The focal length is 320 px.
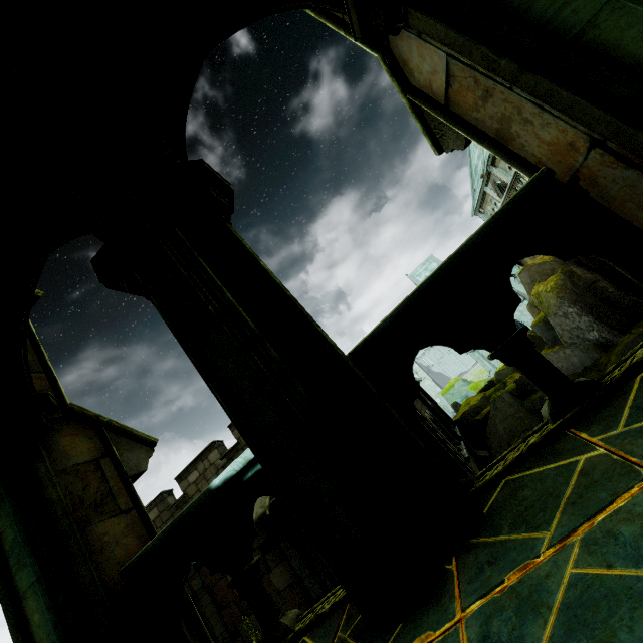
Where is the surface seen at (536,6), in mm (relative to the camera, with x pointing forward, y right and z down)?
(2043, 1363, -2001)

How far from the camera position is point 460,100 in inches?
110

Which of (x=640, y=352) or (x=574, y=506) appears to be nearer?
(x=574, y=506)

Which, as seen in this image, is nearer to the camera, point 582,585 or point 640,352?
point 582,585

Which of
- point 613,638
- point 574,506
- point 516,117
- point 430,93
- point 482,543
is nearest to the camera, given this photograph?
point 613,638

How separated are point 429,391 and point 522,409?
5847 centimetres

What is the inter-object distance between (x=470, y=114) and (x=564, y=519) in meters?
3.06

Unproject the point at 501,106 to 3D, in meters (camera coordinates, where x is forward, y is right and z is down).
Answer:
(2.50, 1.40, -1.67)

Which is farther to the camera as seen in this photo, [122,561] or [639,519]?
[122,561]

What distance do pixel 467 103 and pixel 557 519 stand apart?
3063mm

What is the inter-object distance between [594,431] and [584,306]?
567 inches

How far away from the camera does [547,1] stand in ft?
6.64

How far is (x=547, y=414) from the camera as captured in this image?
2195 millimetres

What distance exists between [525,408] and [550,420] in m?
17.1

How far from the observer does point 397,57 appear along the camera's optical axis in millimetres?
3016

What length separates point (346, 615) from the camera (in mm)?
2158

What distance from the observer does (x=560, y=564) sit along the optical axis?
118cm

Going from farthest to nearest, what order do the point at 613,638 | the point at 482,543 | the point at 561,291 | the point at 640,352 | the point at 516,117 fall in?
the point at 561,291 > the point at 516,117 > the point at 640,352 > the point at 482,543 > the point at 613,638

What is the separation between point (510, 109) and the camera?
2443 mm

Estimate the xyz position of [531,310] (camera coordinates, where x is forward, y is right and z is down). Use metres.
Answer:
(16.86, 11.04, -0.55)

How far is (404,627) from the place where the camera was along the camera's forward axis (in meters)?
1.57

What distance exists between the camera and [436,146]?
3521 mm

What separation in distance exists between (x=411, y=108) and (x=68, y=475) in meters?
5.22
